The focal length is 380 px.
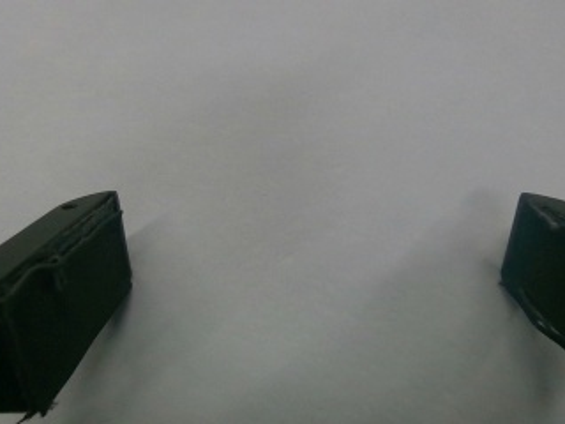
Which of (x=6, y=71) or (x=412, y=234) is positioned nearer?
(x=412, y=234)

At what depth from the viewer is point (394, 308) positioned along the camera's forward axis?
94mm

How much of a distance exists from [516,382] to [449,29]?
11.1 centimetres

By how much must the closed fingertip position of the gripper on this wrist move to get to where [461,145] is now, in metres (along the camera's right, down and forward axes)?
(0.041, -0.022, 0.001)

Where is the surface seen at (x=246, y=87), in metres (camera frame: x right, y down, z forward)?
(-0.011, -0.039, 0.120)

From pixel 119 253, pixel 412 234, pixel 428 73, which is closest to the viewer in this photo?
pixel 119 253

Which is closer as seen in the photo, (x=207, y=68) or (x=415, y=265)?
(x=415, y=265)

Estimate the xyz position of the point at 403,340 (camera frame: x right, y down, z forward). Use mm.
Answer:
(29, 31, 91)

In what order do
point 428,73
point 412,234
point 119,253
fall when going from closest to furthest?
point 119,253 → point 412,234 → point 428,73

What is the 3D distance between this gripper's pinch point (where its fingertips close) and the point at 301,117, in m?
0.032

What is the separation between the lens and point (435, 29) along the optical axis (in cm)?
12.9

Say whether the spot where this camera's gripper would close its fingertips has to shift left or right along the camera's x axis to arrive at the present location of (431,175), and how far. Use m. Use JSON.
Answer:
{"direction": "right", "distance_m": 0.030}

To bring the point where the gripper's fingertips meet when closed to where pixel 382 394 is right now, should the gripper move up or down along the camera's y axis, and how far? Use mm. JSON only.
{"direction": "down", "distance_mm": 40}

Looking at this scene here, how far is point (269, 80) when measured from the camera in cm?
12.1

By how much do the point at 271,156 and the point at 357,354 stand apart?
58 millimetres

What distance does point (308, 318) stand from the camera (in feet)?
0.306

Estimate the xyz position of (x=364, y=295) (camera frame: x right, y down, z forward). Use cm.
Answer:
(2.1, 2.1, 9.5)

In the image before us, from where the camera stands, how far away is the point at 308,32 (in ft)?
0.422

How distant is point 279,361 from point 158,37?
0.355ft

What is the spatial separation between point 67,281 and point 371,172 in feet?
0.259

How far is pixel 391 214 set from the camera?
0.341 ft

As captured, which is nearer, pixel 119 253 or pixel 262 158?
pixel 119 253

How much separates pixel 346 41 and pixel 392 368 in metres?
0.101

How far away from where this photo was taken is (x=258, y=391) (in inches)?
3.43

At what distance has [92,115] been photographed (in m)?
0.116

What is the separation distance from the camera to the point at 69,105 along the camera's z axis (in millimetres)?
118

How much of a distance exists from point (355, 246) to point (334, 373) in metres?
0.032
